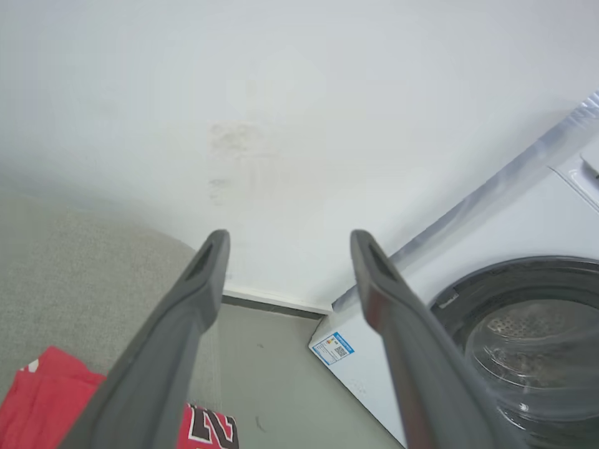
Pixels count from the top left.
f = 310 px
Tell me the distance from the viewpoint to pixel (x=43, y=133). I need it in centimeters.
41.2 centimeters.
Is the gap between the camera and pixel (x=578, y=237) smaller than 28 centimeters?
Nope.
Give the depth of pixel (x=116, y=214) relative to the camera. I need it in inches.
20.8 inches.
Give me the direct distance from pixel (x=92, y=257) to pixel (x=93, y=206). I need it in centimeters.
23.2 centimeters.
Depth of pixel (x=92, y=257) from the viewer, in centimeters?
32.6 centimeters.
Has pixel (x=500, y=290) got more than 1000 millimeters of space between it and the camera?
Nope.
